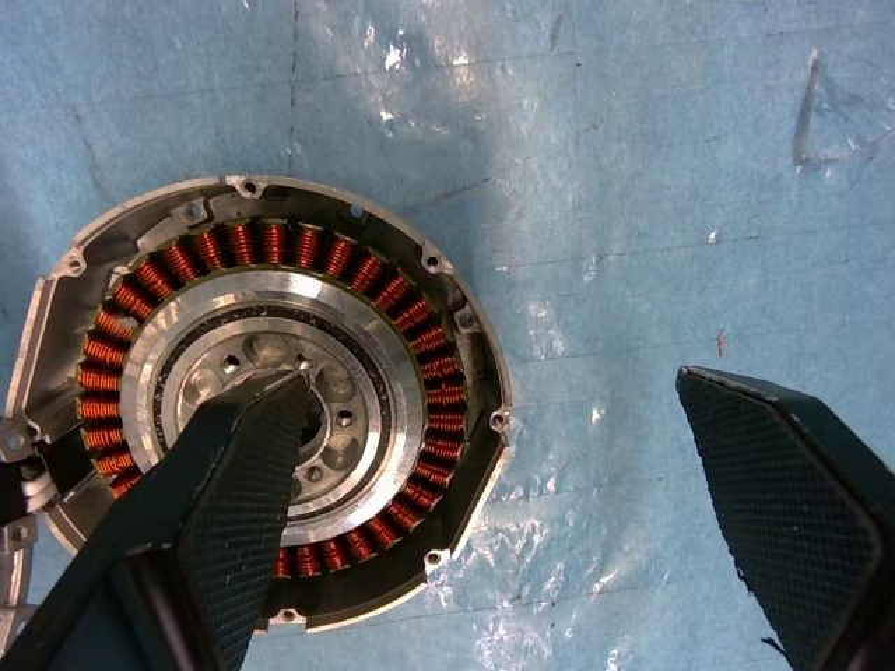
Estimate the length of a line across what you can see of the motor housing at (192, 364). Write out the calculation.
True span ≈ 9.5 cm
Edges: (32, 300), (489, 485)
Apparent span = sqrt((489 - 32)^2 + (485 - 300)^2) = 493 px
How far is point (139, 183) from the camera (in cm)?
12.1
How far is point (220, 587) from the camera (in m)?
0.066
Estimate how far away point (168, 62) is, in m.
0.114
